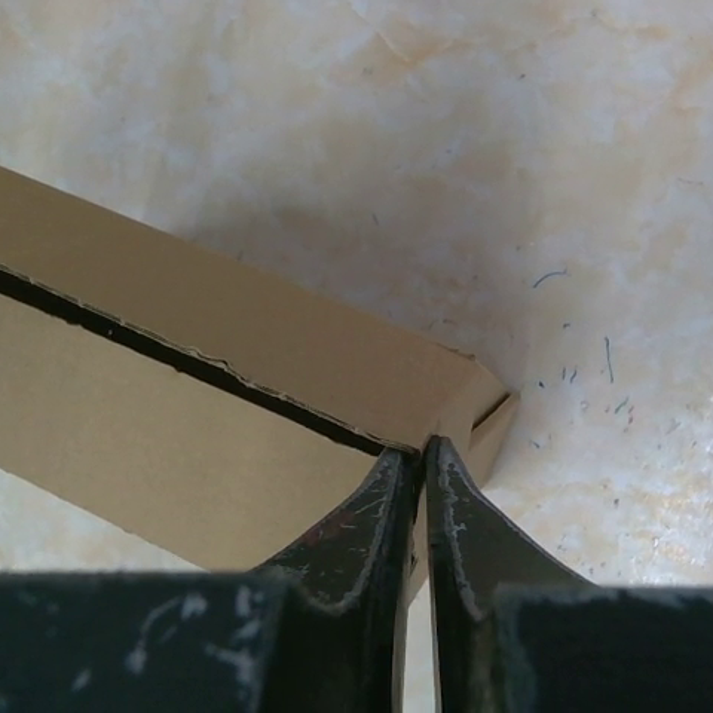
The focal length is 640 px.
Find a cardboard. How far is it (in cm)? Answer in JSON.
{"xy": [189, 394], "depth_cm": 18.6}
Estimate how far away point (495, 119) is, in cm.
34.8
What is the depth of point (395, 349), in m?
0.191
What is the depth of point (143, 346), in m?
0.189
